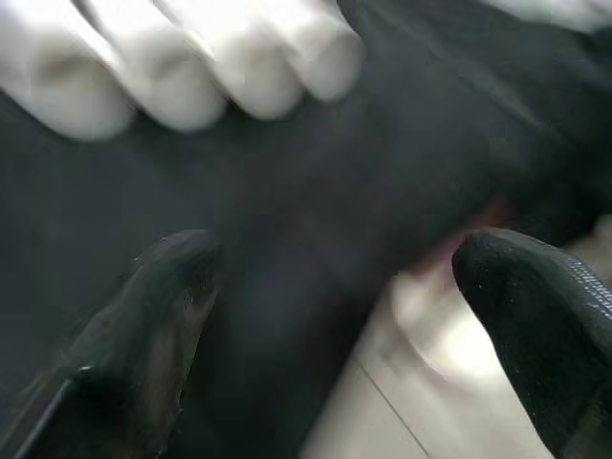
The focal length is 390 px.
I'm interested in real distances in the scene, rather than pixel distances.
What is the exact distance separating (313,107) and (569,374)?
20.2 centimetres

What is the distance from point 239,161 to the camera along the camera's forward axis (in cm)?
20.3

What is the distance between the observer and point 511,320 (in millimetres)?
78

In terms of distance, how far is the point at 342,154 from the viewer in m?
0.225

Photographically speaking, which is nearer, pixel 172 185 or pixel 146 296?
pixel 146 296

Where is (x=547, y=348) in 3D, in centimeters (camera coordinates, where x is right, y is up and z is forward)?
(4.2, -2.1, 6.8)

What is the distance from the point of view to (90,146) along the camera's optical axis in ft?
0.582

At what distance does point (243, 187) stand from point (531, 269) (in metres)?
0.144

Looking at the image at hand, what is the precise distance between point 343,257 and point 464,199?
93mm

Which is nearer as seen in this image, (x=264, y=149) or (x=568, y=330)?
(x=568, y=330)

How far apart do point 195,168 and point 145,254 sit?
0.387 ft

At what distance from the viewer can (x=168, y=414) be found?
0.069 m

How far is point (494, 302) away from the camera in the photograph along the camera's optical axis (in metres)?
0.084

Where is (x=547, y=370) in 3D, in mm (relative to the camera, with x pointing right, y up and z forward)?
(42, -25, 68)

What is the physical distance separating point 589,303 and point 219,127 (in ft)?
0.615

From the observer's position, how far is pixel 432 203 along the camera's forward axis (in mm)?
224

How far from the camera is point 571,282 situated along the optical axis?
0.213 ft

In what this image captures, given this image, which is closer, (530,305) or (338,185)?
(530,305)

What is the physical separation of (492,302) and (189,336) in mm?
64

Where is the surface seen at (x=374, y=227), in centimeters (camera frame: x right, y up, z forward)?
(3.4, 0.1, 20.4)

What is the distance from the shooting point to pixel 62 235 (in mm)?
153
